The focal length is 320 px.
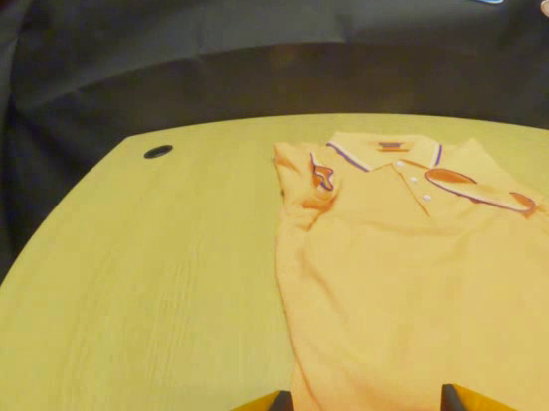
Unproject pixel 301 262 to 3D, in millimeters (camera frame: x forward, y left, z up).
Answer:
(268, -23, -55)

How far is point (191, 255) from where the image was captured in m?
0.31

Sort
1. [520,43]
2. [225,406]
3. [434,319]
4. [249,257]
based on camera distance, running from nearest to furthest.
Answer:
1. [225,406]
2. [434,319]
3. [249,257]
4. [520,43]

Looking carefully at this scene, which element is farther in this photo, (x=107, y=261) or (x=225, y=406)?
(x=107, y=261)

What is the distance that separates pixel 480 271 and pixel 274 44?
622mm

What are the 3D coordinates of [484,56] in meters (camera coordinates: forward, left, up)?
(0.536, -0.430, 0.418)

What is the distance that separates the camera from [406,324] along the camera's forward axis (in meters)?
0.20

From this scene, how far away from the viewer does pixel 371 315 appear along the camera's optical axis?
0.21 meters

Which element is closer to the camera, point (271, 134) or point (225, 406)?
point (225, 406)

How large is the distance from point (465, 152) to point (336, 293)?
1.154 feet

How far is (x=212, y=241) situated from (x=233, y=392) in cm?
17.7

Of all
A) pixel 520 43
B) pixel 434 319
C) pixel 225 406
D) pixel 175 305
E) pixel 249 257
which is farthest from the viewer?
pixel 520 43

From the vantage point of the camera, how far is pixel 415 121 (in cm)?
61.5

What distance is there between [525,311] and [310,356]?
0.18 meters

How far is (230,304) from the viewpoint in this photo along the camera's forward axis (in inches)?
9.64

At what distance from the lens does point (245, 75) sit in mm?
650

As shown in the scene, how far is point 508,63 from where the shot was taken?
533 mm

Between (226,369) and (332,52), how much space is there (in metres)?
0.66

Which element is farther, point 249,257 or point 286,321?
point 249,257

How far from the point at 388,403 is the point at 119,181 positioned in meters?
0.52

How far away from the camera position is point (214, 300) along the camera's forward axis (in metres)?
0.25

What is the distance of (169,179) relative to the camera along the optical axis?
1.562 feet

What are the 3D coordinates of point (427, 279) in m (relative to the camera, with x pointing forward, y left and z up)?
(0.232, -0.124, -0.068)
